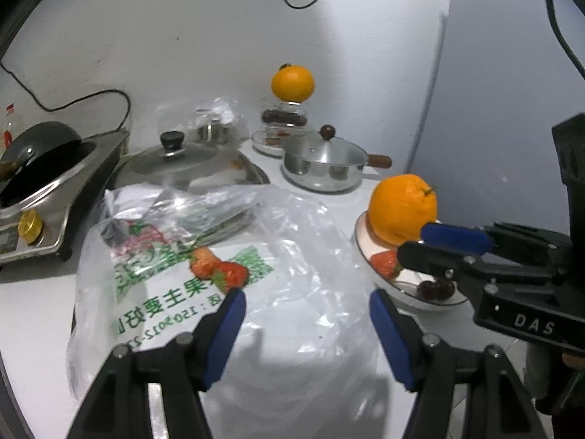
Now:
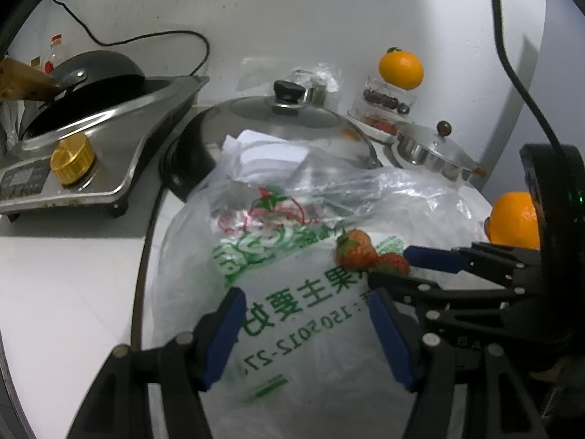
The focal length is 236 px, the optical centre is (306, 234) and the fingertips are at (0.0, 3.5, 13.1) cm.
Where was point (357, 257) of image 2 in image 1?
[198, 268]
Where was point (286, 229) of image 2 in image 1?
[156, 250]
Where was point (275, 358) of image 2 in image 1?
[143, 341]
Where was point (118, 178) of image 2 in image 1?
[57, 235]
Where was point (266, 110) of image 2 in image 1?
[157, 161]
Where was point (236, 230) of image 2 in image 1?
[124, 254]
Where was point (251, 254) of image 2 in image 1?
[132, 271]
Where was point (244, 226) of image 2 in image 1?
[129, 250]
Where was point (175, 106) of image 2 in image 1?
[96, 168]
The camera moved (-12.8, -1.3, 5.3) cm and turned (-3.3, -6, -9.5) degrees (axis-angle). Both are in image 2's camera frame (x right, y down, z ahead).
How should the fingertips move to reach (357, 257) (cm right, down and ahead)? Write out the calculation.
In image 1: (198, 268)
Lens distortion: too large to triangulate
Depth by eye ≈ 17.9 cm
Right of the camera = (x − centre x) × depth / focal length = (357 − 306) × 17.9 / 236 = 3.9 cm
Down from the camera = (y − centre y) × depth / focal length = (257 − 234) × 17.9 / 236 = 1.7 cm
From the fingertips = (right, down, depth) − fingertips = (3.9, 1.7, 17.9) − (0.0, 3.5, 13.1) = (3.9, -1.8, 4.8) cm
Would closing now pinch that exact spot? no
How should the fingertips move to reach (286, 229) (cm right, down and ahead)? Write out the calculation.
In image 1: (156, 250)
Lens distortion: too large to triangulate
Depth by eye ≈ 19.2 cm
Right of the camera = (x − centre x) × depth / focal length = (286 − 306) × 19.2 / 236 = -1.6 cm
Down from the camera = (y − centre y) × depth / focal length = (229 − 234) × 19.2 / 236 = -0.4 cm
From the fingertips = (right, down, depth) − fingertips = (-1.6, -0.4, 19.2) − (0.0, 3.5, 13.1) = (-1.6, -3.9, 6.1) cm
Would closing now pinch that exact spot? no
